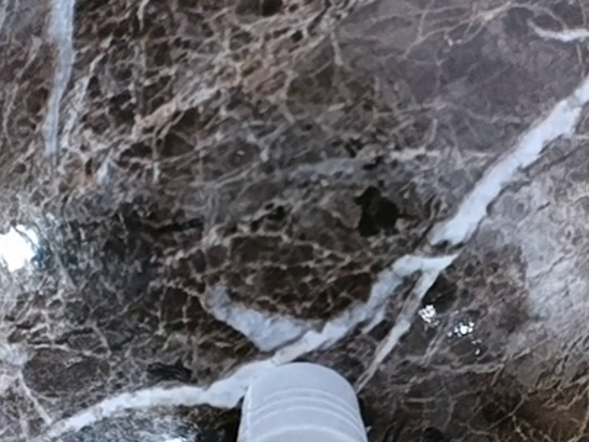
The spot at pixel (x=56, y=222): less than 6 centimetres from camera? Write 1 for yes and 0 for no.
0
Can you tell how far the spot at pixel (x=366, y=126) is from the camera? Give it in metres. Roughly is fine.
It's roughly 0.09 metres from the lens.
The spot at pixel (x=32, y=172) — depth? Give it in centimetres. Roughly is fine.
The spot at pixel (x=32, y=172) sits about 9 centimetres away.
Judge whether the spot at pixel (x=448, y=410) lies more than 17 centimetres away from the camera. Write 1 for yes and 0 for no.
0
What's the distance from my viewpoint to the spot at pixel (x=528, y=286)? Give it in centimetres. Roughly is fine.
9 centimetres.
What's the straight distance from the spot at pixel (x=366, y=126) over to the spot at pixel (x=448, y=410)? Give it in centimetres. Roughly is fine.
Roughly 6 centimetres in a straight line.
